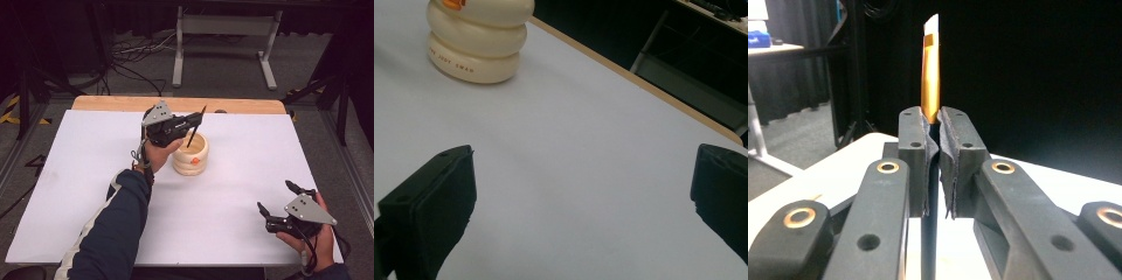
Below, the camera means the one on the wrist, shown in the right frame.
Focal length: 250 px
Operator: What distance is the pen seen at (931, 70) from the camera at? Give it in millimetres.
Robot: 112
Operator: Please compare the spot at pixel (805, 263) and the spot at pixel (914, 190) and say which is nearer to the camera.
Robot: spot at pixel (805, 263)
Operator: please estimate depth for the spot at pixel (833, 47)
Give it in millimetres.
Robot: 1196
Operator: What is the direct line distance between the pen seen at (931, 70) and the spot at pixel (805, 263)? Give it in millimetres.
Robot: 89
Operator: Which is further into the scene, the spot at pixel (913, 168) or the spot at pixel (748, 207)?
Robot: spot at pixel (748, 207)
